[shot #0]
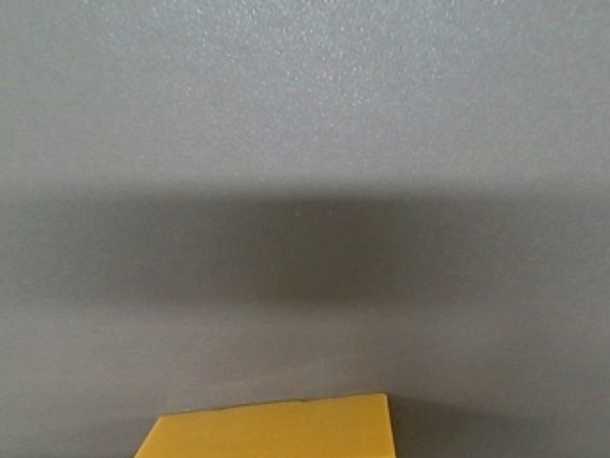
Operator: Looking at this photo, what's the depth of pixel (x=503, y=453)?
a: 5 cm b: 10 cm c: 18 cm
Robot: c
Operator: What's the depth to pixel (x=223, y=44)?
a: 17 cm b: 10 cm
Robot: a
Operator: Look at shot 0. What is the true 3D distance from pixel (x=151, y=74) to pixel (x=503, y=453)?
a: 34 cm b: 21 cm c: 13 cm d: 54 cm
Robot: c
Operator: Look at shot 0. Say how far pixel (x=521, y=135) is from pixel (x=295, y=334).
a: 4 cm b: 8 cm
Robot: b
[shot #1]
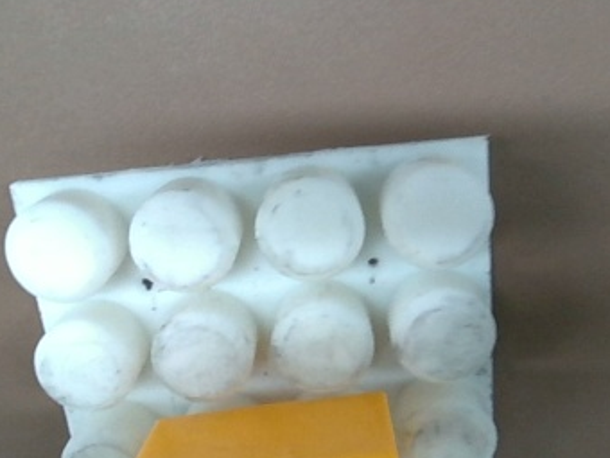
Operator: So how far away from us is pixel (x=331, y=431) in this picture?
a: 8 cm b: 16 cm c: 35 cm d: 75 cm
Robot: b
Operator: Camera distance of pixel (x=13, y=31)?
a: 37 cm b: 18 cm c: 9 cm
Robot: b
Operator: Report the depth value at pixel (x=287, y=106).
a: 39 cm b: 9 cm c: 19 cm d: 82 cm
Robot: c
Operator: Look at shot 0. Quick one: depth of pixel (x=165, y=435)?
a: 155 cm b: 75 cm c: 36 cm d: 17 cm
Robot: d
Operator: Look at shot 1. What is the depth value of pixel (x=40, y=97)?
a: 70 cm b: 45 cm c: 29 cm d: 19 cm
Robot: d
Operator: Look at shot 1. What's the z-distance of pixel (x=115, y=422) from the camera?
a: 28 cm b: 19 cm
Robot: b
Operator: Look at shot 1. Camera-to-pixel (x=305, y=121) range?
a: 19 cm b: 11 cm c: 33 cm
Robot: a
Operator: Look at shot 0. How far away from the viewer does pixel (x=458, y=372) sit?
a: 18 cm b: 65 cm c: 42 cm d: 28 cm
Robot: a
